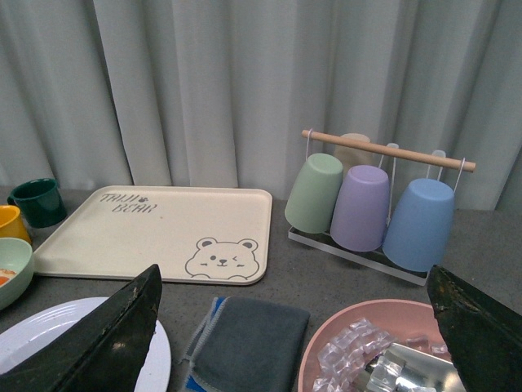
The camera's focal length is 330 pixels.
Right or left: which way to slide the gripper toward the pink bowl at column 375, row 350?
right

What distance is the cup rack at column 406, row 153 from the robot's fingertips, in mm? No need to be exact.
428mm

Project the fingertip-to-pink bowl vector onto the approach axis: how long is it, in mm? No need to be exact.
111mm

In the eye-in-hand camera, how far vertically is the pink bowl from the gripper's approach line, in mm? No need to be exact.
197mm down

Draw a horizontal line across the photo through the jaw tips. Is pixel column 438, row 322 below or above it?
below

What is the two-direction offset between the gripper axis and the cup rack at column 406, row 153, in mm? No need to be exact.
200mm right, then 107mm down

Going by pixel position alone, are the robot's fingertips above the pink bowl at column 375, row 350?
yes

